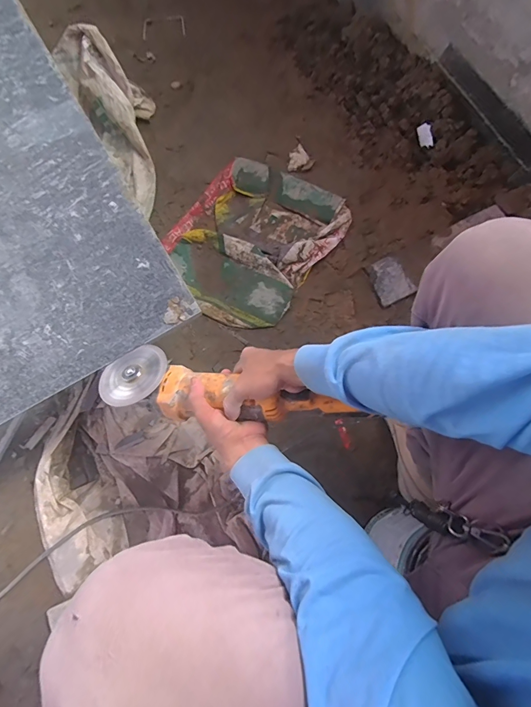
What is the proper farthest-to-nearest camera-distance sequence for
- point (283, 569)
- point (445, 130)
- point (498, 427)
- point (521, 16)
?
point (445, 130)
point (521, 16)
point (283, 569)
point (498, 427)

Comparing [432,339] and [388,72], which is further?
[388,72]

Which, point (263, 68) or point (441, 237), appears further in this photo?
point (263, 68)

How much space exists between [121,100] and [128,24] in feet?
1.34

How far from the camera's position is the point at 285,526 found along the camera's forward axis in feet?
1.21

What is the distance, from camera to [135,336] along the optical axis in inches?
22.38

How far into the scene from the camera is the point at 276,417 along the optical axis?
1.601ft

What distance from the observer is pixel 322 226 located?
2.819 feet

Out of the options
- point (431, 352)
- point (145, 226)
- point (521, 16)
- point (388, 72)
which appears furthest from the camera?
point (388, 72)

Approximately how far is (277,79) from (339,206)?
1.465 feet

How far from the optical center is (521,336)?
271mm

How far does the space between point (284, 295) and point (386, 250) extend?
255 mm

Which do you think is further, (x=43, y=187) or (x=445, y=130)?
(x=445, y=130)

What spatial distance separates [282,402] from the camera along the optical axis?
48.4cm

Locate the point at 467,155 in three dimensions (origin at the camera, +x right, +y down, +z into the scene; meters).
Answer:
(0.482, -0.472, 0.882)

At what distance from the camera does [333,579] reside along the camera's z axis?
30.8 cm

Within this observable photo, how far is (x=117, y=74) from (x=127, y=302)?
28.90 inches

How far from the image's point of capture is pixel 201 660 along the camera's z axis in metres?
0.24

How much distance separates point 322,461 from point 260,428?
0.911ft

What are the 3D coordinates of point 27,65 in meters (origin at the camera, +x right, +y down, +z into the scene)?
(-0.479, -0.579, 0.744)

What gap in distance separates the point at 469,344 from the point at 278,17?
4.118 feet

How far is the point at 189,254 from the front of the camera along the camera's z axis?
864 millimetres

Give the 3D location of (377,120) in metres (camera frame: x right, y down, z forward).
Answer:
(0.284, -0.588, 0.934)
